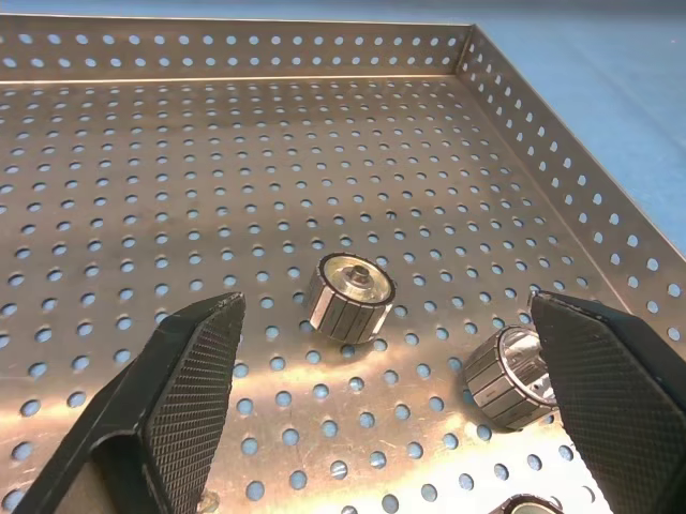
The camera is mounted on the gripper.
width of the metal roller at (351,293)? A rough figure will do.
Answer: 37 mm
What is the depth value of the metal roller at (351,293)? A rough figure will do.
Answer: 178 mm
